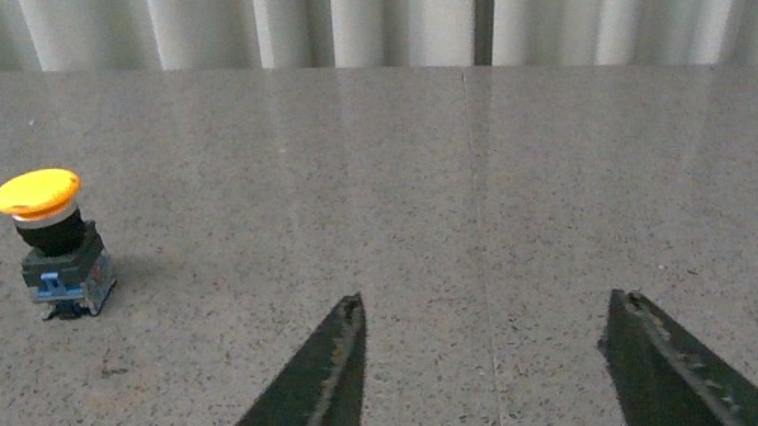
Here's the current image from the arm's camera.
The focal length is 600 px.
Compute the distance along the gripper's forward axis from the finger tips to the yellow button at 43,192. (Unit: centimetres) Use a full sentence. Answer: The forward distance from the fingertips along the gripper's pointing direction to the yellow button at 43,192 is 17.7cm.
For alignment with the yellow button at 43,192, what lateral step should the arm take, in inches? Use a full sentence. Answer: The lateral move that lines the hand up with the yellow button at 43,192 is 7.7in to the left.
